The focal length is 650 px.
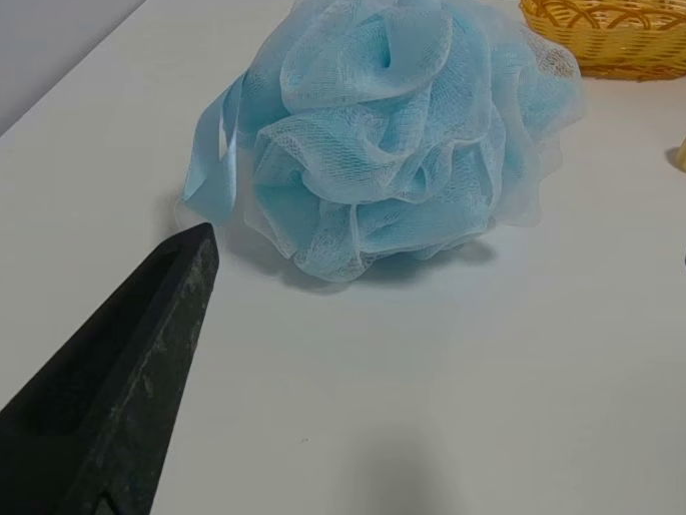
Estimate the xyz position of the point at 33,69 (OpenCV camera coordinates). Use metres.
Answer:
(-0.199, -0.122, 0.436)

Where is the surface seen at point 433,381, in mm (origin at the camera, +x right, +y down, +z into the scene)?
(34, 46, 238)

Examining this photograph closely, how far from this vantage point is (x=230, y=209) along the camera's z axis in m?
0.27

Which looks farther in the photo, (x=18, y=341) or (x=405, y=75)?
(x=18, y=341)

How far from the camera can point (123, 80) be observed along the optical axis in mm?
459

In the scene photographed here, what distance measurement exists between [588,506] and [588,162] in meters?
0.22

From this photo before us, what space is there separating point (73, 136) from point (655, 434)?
0.35 meters

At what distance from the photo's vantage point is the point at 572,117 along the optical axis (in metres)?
0.27

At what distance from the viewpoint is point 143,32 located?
20.76 inches

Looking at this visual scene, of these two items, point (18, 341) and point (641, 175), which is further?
point (641, 175)

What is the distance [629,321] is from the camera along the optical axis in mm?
259

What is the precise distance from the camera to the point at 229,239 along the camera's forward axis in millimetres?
309

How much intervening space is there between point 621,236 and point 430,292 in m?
0.11

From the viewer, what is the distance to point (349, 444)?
218 millimetres

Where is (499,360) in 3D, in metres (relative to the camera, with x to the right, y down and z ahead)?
(0.061, 0.040, 0.245)

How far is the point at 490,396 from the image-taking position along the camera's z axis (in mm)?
232

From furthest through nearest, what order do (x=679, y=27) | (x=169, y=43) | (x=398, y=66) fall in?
(x=169, y=43) → (x=679, y=27) → (x=398, y=66)

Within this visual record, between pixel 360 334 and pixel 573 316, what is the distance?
0.09m

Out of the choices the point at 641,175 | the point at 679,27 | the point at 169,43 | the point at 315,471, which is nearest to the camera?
the point at 315,471

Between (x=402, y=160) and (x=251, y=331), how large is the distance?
0.09 m

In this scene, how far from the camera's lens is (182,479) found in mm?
210

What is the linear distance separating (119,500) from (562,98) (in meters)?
0.24

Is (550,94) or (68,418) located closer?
(68,418)
